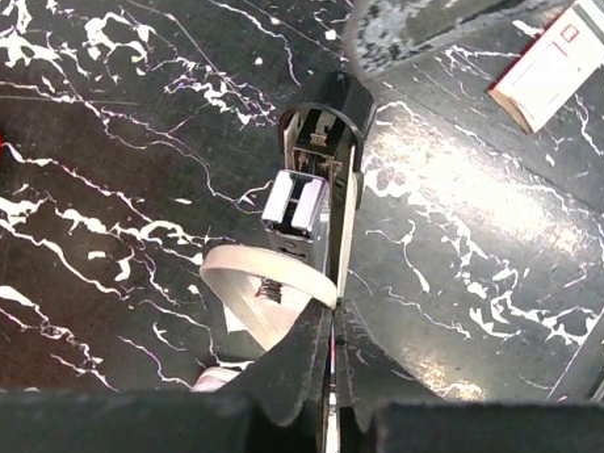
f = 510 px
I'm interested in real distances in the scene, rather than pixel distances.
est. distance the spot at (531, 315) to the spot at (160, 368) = 260 mm
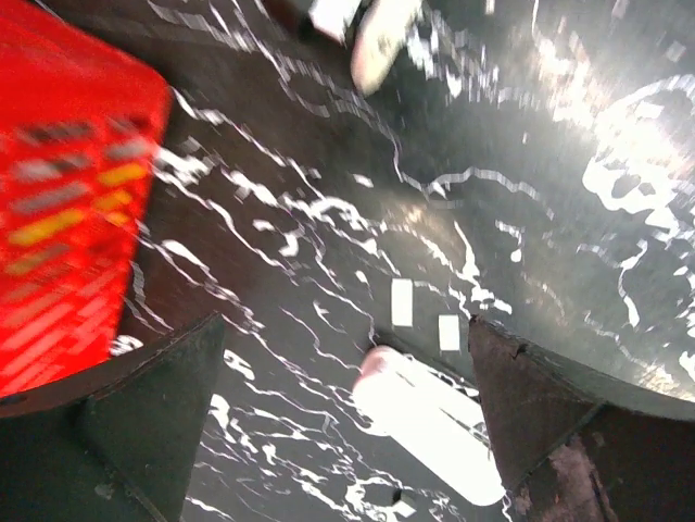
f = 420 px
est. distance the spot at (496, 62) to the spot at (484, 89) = 13 mm
